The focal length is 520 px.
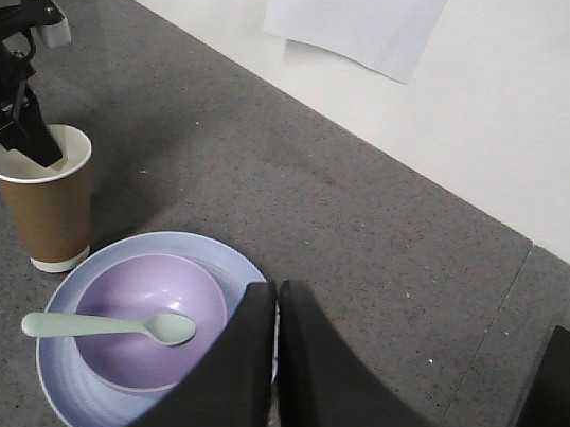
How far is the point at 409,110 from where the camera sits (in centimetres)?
67.2

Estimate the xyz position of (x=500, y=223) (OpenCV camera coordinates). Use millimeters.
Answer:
(281, 13, 682)

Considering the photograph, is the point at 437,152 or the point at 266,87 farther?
the point at 266,87

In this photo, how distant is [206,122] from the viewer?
711 mm

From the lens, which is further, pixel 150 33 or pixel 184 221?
pixel 150 33

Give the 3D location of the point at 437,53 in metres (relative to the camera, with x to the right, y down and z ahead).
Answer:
(0.178, -0.187, 0.604)

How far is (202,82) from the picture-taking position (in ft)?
2.516

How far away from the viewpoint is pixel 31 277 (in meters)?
0.523

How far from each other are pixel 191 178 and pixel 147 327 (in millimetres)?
220

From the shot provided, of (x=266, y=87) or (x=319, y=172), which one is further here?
(x=266, y=87)

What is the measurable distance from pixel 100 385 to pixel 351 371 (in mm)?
440

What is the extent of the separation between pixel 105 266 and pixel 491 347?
16.05 inches

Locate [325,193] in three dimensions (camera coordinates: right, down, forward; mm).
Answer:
(53, -25, 663)

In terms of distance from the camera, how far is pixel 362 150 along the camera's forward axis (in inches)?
28.69

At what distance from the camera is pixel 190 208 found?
61.0 cm

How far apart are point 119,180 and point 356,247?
293 mm

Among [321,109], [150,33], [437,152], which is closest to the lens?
[437,152]

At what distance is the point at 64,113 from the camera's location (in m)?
0.675

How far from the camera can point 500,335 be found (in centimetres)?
57.3

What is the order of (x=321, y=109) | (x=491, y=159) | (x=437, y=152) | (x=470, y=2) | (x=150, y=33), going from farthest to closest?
(x=150, y=33) > (x=321, y=109) > (x=437, y=152) > (x=491, y=159) > (x=470, y=2)

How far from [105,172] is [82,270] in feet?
0.518

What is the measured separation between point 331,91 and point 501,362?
1.330 ft

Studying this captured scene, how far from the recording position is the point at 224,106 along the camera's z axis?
74.0 centimetres
